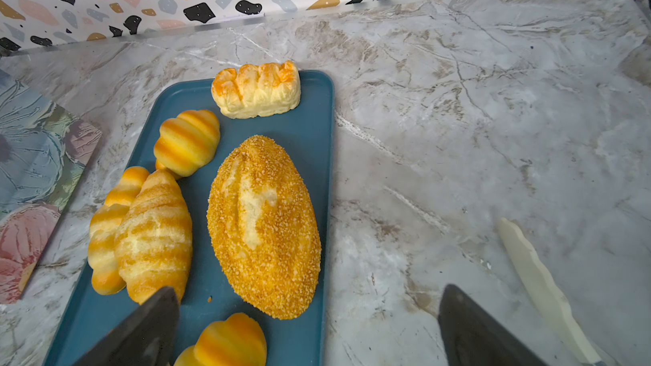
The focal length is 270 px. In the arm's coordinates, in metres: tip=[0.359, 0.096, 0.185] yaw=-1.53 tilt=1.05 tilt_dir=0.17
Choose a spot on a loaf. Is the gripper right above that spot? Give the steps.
Loaf: pixel (256, 92)
Where the gripper would land: (352, 320)
Error right in the picture ≈ -0.093 m
Error up in the picture ≈ 0.218 m
Picture right, in the arm's axes = (cos(yaw), sin(yaw)) = (cos(-1.53), sin(-1.53)) = (0.041, -0.999)
Picture up, in the arm's axes = (-sin(yaw), cos(yaw)) = (0.999, 0.041)
Move = error right × picture right + error up × picture up = -0.093 × (0.041, -0.999) + 0.218 × (0.999, 0.041) = (0.214, 0.102) m
Target = tip + move = (0.359, 0.096) + (0.214, 0.102) = (0.573, 0.198) m
Length of the move = √(0.214² + 0.102²) = 0.237 m
Lined up (within 0.02 m)? 0.237 ≥ 0.02, so no
